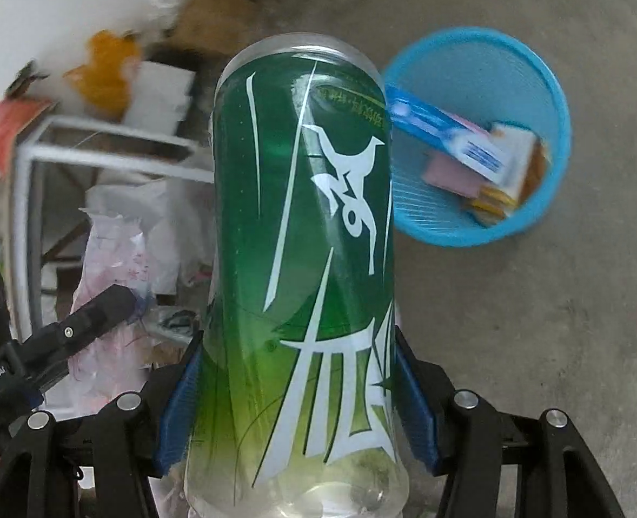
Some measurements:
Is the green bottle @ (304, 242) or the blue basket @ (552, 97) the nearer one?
green bottle

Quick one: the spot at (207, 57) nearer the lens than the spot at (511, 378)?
No

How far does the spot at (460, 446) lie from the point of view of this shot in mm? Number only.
63

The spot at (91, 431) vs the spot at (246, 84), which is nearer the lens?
spot at (91, 431)

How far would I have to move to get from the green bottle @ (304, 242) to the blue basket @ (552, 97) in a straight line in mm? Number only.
299

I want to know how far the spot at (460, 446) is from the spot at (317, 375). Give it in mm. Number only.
41

